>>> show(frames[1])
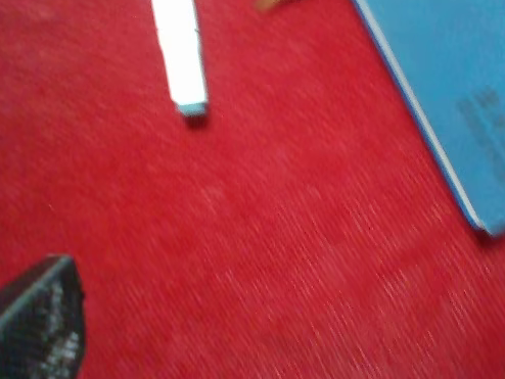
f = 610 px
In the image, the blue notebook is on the right.
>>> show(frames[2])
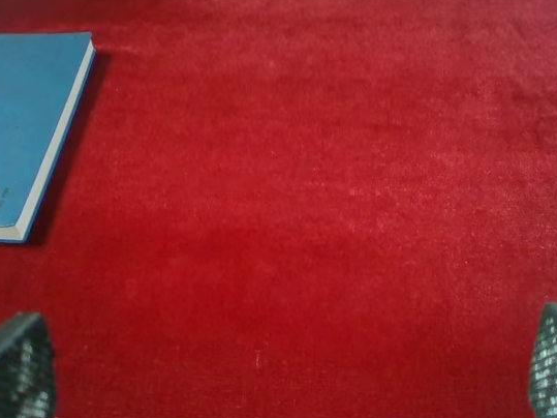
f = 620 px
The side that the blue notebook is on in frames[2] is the left.
